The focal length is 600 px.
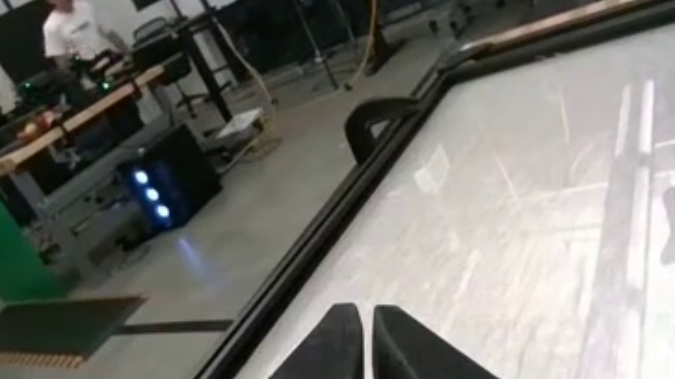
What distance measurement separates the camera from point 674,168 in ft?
1.386

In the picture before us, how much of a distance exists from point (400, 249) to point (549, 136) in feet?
0.581

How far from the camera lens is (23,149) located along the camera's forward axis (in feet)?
9.586

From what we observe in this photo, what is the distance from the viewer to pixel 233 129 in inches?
162.49

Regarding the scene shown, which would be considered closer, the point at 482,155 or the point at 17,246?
the point at 482,155

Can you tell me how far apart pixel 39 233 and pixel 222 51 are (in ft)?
7.582

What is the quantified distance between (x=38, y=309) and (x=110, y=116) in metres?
1.180

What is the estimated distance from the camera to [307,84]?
5151 millimetres

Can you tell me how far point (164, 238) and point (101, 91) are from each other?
3.115ft

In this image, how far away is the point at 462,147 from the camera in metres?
0.607

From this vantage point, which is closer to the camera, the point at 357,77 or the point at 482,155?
the point at 482,155

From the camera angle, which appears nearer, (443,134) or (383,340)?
(383,340)

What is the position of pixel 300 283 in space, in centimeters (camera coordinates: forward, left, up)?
(49.7, 3.2, -7.8)

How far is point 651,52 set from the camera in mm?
617

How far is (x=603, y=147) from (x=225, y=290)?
212.8 centimetres

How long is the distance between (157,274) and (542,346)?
9.222 feet

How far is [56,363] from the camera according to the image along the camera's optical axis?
2503mm

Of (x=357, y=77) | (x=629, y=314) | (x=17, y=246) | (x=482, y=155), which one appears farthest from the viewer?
(x=357, y=77)

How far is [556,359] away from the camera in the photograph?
325 millimetres

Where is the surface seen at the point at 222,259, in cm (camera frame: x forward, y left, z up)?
(274.8, 53.5, -32.4)

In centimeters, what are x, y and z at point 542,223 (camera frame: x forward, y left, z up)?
(43.2, -14.4, -2.5)

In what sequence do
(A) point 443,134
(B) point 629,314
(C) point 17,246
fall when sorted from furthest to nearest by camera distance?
(C) point 17,246 → (A) point 443,134 → (B) point 629,314

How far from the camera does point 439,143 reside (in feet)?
2.101
